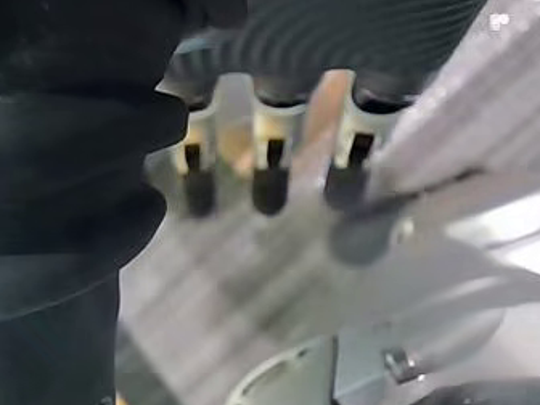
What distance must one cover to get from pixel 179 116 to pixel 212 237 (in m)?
0.56

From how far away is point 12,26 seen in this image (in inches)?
1.91

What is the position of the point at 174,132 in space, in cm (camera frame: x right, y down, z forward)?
(-1.4, -1.0, 7.3)

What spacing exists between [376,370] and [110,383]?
2.56 inches

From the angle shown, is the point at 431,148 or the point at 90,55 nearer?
the point at 90,55

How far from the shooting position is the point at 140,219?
0.229 ft

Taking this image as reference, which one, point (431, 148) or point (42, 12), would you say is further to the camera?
point (431, 148)

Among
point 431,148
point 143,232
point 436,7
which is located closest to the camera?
point 143,232

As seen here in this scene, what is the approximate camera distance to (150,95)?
67 millimetres

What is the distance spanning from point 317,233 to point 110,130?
0.55 meters

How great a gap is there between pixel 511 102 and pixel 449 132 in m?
0.06

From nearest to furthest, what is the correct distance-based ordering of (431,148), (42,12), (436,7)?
1. (42,12)
2. (436,7)
3. (431,148)

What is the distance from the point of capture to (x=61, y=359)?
6.8 centimetres

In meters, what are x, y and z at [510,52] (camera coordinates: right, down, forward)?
(0.245, -0.152, 0.566)

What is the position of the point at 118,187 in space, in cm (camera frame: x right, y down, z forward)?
(-2.1, -0.2, 6.6)

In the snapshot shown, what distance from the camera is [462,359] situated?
4.56 inches

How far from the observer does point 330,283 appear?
59.9 cm

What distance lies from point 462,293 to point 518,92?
488mm

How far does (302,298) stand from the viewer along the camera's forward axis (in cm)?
60.7

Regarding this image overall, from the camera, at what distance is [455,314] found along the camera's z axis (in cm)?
13.0

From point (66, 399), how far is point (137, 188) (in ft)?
0.12

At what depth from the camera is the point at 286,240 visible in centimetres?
61.0
